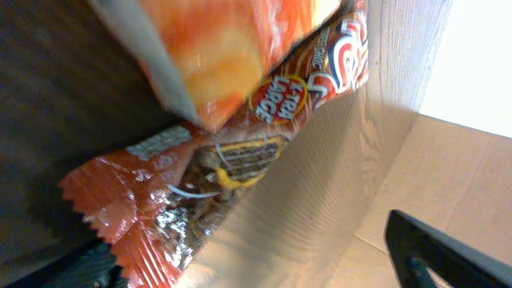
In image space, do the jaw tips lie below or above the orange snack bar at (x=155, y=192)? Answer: Below
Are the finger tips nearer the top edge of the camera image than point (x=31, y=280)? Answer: Yes
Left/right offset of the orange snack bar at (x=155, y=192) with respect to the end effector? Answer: Left: 3.0 cm
